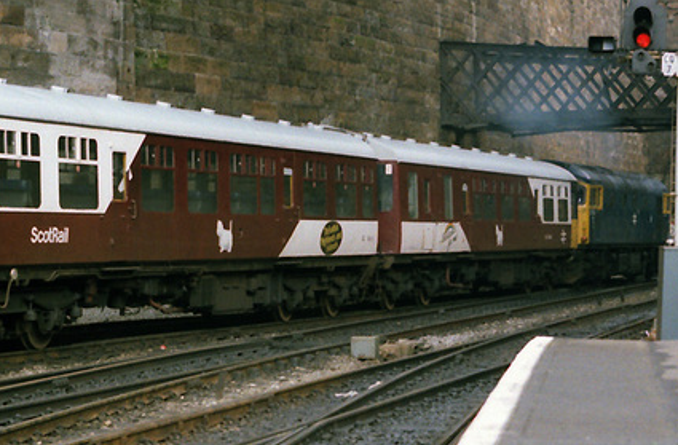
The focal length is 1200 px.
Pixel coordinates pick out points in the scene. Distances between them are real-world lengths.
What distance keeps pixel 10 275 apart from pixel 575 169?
862 inches

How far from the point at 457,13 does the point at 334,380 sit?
1042 inches

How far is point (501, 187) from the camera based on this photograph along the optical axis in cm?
2657

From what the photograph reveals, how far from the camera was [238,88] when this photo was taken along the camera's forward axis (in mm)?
26805

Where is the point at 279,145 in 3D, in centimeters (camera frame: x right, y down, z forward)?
(-92, -119, 1875)

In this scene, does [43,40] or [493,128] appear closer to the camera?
[43,40]

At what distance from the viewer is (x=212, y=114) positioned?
1788 cm

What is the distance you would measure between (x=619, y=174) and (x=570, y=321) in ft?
56.5

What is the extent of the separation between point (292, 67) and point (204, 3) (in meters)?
3.66

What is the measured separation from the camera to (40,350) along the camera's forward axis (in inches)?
547

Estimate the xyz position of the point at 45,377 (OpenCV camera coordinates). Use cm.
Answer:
(-293, 154, 1179)

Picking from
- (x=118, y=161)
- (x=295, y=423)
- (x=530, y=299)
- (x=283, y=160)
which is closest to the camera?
(x=295, y=423)

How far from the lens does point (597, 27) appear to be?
5360cm

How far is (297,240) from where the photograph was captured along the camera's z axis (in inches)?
756

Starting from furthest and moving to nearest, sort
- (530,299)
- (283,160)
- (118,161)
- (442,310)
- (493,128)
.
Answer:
(493,128), (530,299), (442,310), (283,160), (118,161)

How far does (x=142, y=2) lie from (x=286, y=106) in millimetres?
5515

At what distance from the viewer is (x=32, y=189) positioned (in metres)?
13.6

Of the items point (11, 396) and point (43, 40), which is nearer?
point (11, 396)

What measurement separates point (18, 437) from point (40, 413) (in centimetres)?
114

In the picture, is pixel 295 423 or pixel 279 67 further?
pixel 279 67

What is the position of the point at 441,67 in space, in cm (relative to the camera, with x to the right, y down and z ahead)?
(304, -463, 3632)

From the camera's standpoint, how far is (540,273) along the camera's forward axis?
30460 mm

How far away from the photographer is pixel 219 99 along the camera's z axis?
2610 cm
